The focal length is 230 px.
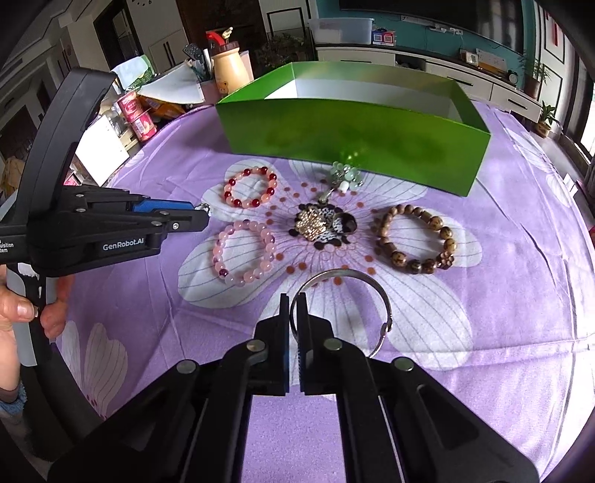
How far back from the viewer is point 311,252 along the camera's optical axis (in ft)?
0.56

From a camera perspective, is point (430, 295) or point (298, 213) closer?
point (430, 295)

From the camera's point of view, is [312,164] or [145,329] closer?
[145,329]

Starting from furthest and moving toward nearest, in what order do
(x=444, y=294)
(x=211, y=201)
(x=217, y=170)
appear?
(x=217, y=170), (x=211, y=201), (x=444, y=294)

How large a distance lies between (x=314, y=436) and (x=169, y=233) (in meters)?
0.21

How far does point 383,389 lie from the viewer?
0.06 meters

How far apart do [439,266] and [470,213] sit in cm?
7.8

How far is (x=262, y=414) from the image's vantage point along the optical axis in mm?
107

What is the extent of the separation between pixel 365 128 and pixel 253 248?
13.9cm

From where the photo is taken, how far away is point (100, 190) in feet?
0.43

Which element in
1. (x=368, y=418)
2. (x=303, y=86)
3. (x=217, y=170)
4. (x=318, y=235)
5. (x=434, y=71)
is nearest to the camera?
(x=368, y=418)

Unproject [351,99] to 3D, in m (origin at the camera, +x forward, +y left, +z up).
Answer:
(0.328, -0.099, 0.243)

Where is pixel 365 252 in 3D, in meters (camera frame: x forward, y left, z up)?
(0.162, -0.052, -0.008)

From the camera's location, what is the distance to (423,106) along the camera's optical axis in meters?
0.28

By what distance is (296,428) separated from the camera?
100 millimetres

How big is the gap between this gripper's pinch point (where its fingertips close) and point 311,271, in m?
0.04

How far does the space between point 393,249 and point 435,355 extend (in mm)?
80

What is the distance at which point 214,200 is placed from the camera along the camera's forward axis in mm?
222

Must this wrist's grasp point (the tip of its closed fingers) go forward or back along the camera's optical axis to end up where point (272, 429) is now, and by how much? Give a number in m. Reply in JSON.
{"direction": "back", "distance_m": 0.029}

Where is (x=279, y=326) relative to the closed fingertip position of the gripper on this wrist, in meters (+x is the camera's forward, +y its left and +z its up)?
(-0.034, 0.008, 0.000)

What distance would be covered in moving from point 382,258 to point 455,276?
6.0 cm

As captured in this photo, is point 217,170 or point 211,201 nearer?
point 211,201

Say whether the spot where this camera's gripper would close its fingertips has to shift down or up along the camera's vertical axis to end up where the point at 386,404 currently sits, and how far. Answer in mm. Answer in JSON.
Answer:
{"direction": "down", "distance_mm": 20}

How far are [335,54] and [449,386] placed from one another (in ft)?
6.37

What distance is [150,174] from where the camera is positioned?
0.29 m

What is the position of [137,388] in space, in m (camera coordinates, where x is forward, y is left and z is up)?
(0.118, 0.122, -0.113)

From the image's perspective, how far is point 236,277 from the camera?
16.4 cm
